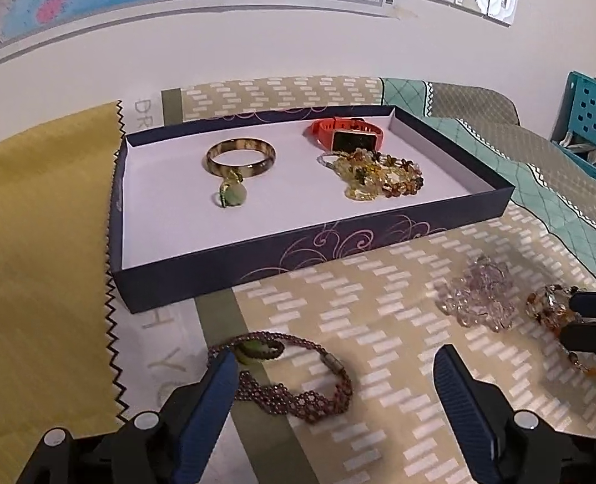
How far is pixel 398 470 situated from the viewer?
0.113 meters

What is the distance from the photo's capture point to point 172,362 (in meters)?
0.150

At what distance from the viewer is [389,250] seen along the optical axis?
220mm

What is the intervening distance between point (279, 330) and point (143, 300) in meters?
0.075

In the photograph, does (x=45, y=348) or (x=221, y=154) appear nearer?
(x=45, y=348)

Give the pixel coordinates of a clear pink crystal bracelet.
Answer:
[478,297]

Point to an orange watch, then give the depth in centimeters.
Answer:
(347,134), 30.3 centimeters

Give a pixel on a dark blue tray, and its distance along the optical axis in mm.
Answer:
[311, 248], 193 mm

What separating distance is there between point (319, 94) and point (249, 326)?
339 millimetres

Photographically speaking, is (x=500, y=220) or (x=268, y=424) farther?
(x=500, y=220)

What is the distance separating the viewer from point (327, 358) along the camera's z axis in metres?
0.156

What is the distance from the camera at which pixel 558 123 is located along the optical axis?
688mm

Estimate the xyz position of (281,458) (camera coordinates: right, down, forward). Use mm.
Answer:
(-9, 87, 118)

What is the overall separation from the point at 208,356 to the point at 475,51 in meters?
0.615

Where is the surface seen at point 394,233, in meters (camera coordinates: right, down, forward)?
(0.062, -0.006, 0.213)

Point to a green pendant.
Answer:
[232,195]

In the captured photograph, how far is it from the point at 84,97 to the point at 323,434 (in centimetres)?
40.3

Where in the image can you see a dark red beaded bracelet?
[289, 383]

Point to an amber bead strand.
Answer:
(378, 176)

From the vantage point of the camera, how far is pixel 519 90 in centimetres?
56.8

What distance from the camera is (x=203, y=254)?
166mm

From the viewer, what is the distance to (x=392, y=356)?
0.158m

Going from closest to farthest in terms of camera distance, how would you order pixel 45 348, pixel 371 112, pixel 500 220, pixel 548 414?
pixel 548 414, pixel 45 348, pixel 500 220, pixel 371 112
